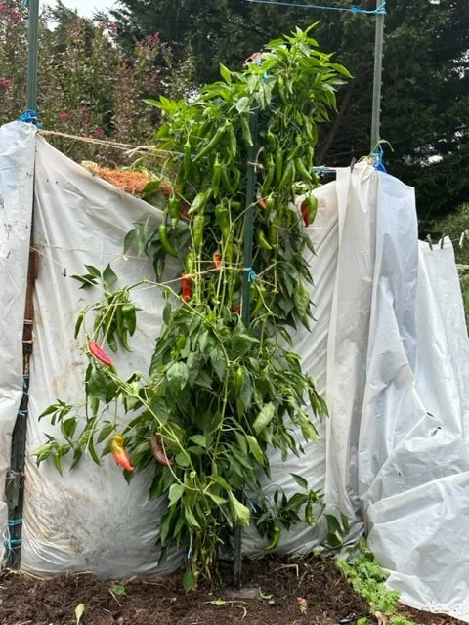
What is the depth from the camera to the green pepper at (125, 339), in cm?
237.1
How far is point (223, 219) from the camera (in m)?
2.332
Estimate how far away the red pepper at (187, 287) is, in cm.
239.6
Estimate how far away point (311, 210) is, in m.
2.596
